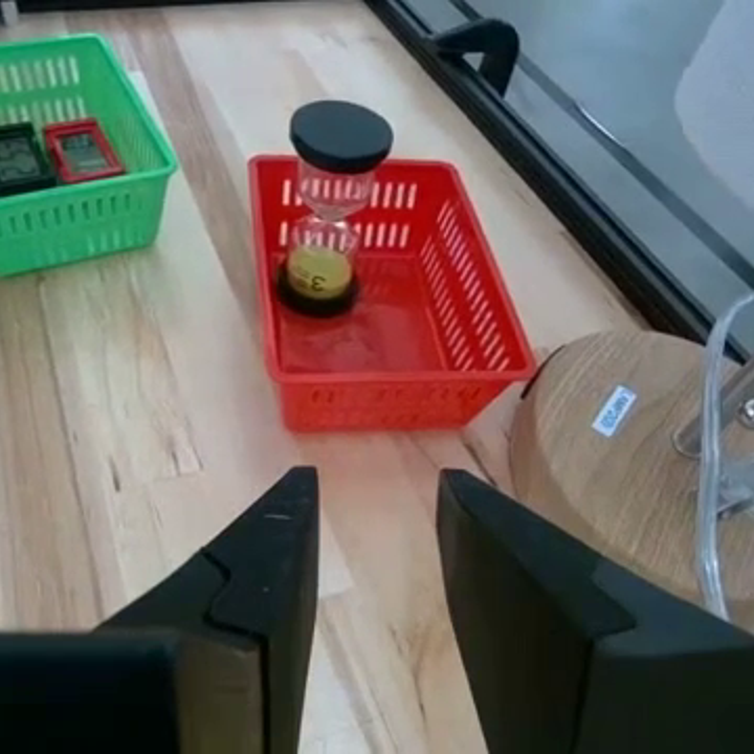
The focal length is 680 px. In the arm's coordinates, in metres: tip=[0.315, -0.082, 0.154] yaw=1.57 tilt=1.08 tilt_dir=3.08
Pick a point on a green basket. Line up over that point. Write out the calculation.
Green basket: at (42, 82)
Spot straight below the gripper: (290, 749)
Error right in the picture ≈ -0.169 m
Error up in the picture ≈ 0.358 m
Picture right, in the arm's axes = (cos(yaw), sin(yaw)) = (cos(1.57), sin(1.57)) = (0.001, 1.000)
Picture up, in the arm's axes = (-sin(yaw), cos(yaw)) = (-1.000, 0.001)
Move = error right · picture right + error up · picture up = -0.169 · (0.001, 1.000) + 0.358 · (-1.000, 0.001) = (-0.358, -0.169) m
New position = tip + move = (0.315, -0.082) + (-0.358, -0.169) = (-0.043, -0.251) m
Length of the move = √((-0.358)² + (-0.169)²) = 0.396 m
Lined up already (within 0.02 m)? 0.396 ≥ 0.02, so no
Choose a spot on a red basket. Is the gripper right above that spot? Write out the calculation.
Red basket: at (428, 311)
Spot straight below the gripper: (290, 749)
Error right in the picture ≈ 0.070 m
Error up in the picture ≈ 0.221 m
Picture right, in the arm's axes = (cos(yaw), sin(yaw)) = (cos(1.57), sin(1.57)) = (0.001, 1.000)
Picture up, in the arm's axes = (-sin(yaw), cos(yaw)) = (-1.000, 0.001)
Move = error right · picture right + error up · picture up = 0.070 · (0.001, 1.000) + 0.221 · (-1.000, 0.001) = (-0.221, 0.070) m
New position = tip + move = (0.315, -0.082) + (-0.221, 0.070) = (0.094, -0.012) m
Length of the move = √((-0.221)² + 0.070²) = 0.232 m
Lined up (within 0.02 m)? 0.232 ≥ 0.02, so no
